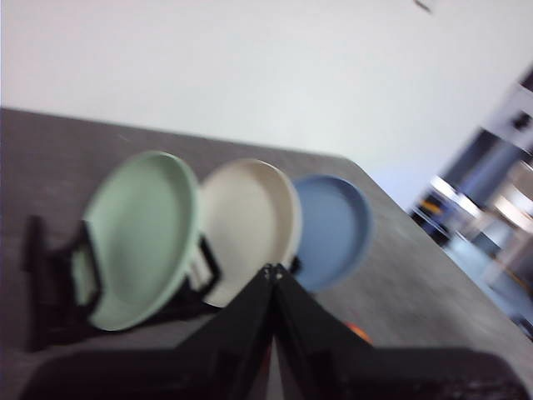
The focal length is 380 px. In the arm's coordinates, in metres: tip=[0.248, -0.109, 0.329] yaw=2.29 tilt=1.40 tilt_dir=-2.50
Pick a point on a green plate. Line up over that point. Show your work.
Green plate: pixel (142, 237)
Spot straight below the gripper: below the picture
Offset right in the picture: about -0.064 m
Offset up in the picture: about 0.255 m
Picture right, in the arm's axes = (cos(yaw), sin(yaw)) = (cos(2.29), sin(2.29)) = (-0.659, 0.752)
Picture up, in the arm's axes = (-sin(yaw), cos(yaw)) = (-0.752, -0.659)
Move = offset right * picture right + offset up * picture up = -0.064 * (-0.659, 0.752) + 0.255 * (-0.752, -0.659) = (-0.150, -0.216) m
Goal = tip + move = (0.248, -0.109) + (-0.150, -0.216) = (0.098, -0.325) m
Length of the move = sqrt((-0.150)^2 + (-0.216)^2) = 0.263 m
Lined up already (within 0.02 m)? 0.263 >= 0.02, so no
